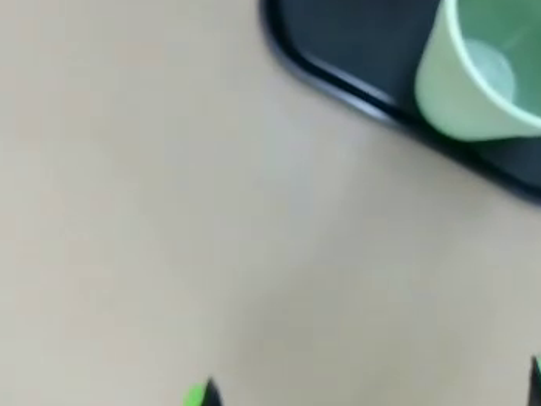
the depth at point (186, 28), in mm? Maybe 350 millimetres.
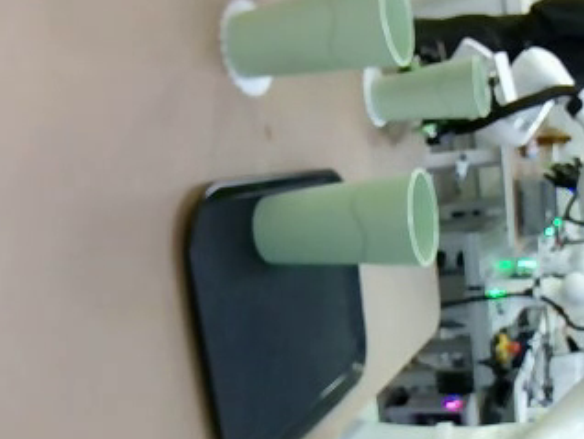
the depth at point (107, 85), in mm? Maybe 473 millimetres.
